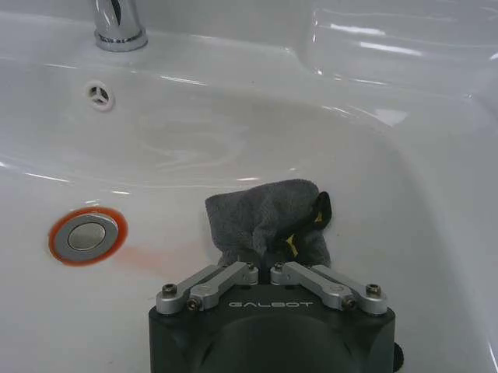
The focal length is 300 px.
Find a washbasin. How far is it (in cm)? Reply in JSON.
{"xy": [210, 116], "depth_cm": 27.8}
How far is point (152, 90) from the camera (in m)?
0.273
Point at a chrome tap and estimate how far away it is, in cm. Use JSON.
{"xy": [120, 33], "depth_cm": 28.0}
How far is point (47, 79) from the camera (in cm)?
27.8
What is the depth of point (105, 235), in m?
0.290
